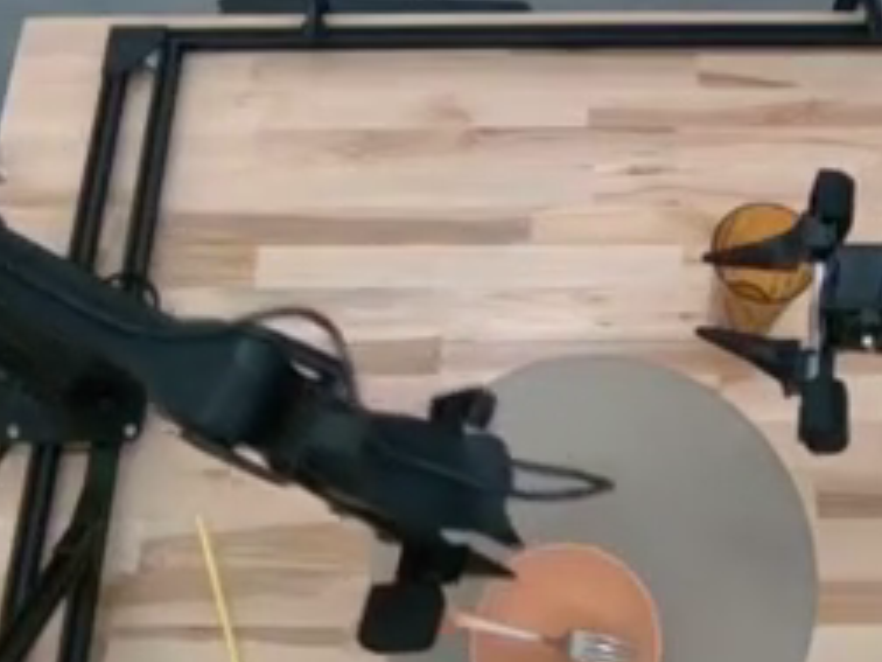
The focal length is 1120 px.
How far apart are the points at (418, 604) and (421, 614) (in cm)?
0.7
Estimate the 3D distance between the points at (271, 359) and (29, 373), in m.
0.329
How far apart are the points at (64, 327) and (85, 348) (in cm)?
1.7
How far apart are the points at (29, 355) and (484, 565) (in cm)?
39.6
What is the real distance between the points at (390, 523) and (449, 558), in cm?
4.9
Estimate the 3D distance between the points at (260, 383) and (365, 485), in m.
0.093
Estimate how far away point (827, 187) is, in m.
0.775
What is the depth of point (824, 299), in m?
0.760
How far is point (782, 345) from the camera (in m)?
0.748
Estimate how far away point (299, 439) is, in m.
0.656
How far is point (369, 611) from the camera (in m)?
0.718
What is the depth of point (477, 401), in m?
0.782
